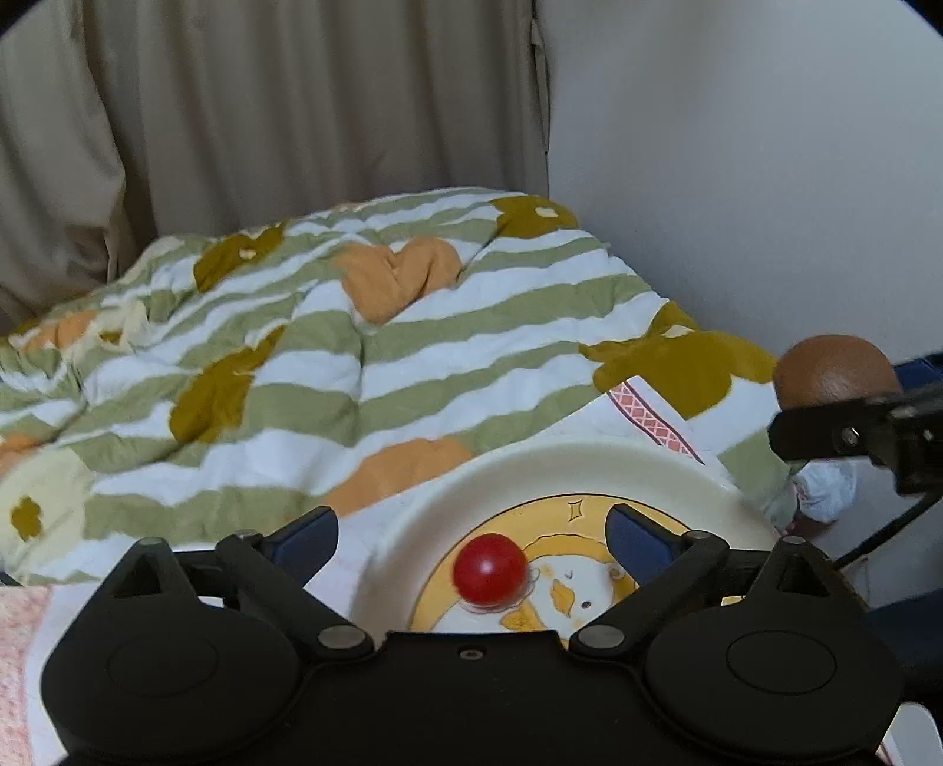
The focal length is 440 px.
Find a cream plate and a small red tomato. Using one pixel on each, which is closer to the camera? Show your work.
Cream plate: pixel (530, 465), depth ≈ 21.0 cm
Small red tomato: pixel (488, 568), depth ≈ 17.5 cm
Compare the depths: 17.5 < 21.0
Closer to the camera: small red tomato
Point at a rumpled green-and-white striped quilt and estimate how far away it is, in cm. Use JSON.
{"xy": [353, 353], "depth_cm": 58.3}
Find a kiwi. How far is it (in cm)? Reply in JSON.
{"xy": [833, 370], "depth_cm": 11.4}
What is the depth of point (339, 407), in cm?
50.9
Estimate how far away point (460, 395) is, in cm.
52.1
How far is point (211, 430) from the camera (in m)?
0.499
